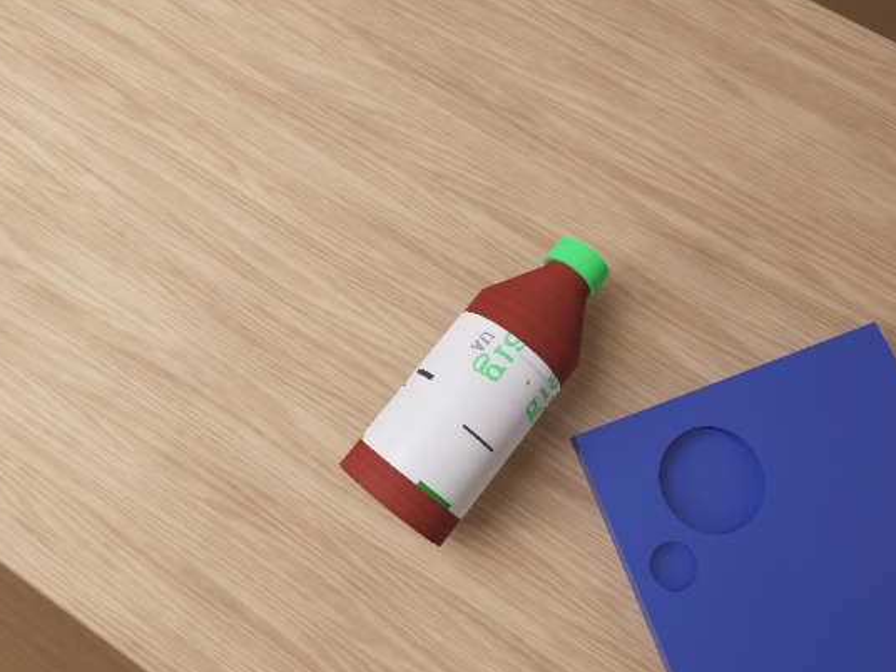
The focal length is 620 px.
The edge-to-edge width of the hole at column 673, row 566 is 23 millimetres.
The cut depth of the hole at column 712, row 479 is 9 millimetres.
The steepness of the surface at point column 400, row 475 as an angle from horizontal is 4°.
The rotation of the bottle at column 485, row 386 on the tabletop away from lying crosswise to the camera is 52°.
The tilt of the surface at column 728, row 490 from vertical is 90°.
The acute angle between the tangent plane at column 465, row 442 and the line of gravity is 68°.
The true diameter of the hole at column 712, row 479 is 52 millimetres.
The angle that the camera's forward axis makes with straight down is 15°.
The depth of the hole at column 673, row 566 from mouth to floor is 6 millimetres.
